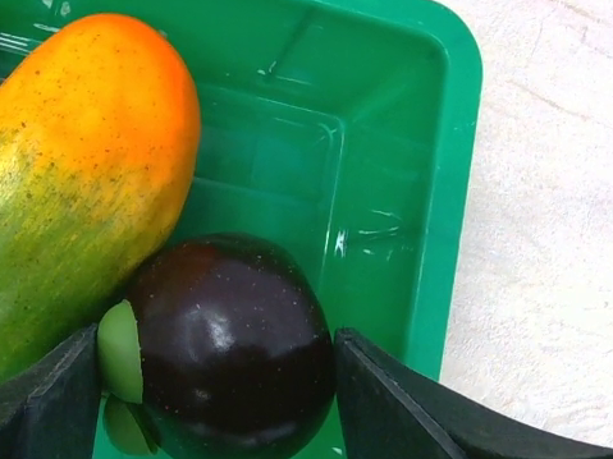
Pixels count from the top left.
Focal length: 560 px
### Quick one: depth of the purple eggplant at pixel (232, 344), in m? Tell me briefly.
Estimated at 0.125 m.

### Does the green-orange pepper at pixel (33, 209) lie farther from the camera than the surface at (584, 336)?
no

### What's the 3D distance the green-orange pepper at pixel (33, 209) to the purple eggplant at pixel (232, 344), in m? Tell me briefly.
Somewhere around 0.055 m.

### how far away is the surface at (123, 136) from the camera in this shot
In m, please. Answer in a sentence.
The camera is 0.128 m from the surface at (123, 136).

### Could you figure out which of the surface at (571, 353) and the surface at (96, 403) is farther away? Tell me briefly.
The surface at (571, 353), by depth.

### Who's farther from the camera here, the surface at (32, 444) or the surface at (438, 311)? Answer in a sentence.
I'd go with the surface at (438, 311).

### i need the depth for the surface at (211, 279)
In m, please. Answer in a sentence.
That's 0.132 m.

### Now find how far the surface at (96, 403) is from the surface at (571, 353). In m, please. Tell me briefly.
Approximately 0.190 m.

